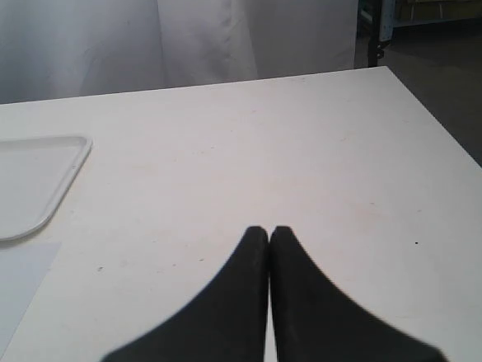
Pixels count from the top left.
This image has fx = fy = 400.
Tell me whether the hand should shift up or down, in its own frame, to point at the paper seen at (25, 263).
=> down
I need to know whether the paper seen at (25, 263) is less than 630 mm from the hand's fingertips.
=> yes
